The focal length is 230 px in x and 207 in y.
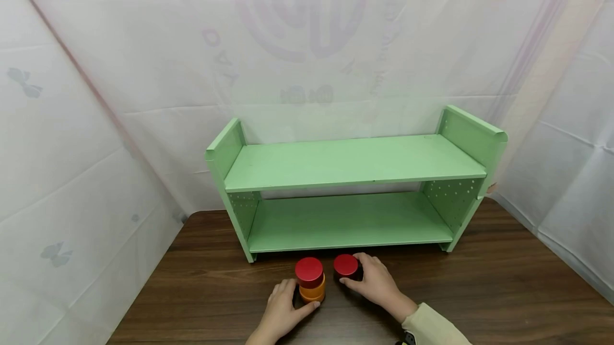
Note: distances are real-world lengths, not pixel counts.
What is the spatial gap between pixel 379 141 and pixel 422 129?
0.12 metres

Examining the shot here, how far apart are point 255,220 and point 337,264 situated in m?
0.26

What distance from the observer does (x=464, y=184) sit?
1.632ft

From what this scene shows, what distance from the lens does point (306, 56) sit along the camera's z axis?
436 millimetres

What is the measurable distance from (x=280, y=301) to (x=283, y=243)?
0.14 metres

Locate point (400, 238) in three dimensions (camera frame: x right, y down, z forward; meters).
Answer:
(0.206, 0.176, 0.537)

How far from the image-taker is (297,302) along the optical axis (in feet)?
1.57

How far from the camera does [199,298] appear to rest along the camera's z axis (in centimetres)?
50.2

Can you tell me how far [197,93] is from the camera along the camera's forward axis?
1.586 ft

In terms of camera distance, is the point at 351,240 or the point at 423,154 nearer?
the point at 423,154

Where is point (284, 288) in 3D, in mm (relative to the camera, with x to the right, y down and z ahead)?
(-62, 266, 463)

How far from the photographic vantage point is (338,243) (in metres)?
0.53

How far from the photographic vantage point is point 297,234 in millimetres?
561

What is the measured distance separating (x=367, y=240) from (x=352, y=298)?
0.456 feet

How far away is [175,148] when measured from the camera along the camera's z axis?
59.0cm

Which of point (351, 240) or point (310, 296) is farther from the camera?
point (351, 240)

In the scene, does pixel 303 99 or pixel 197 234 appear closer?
pixel 303 99

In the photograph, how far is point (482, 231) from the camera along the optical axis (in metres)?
0.62

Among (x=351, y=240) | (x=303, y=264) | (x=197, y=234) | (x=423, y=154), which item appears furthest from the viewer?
(x=197, y=234)

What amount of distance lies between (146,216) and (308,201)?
1.378 ft

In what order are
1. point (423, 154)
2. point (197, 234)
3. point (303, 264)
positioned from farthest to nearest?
point (197, 234) > point (423, 154) > point (303, 264)

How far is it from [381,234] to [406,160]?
213mm

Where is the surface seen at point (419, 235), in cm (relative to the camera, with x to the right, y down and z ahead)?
(25.2, 16.8, 54.1)
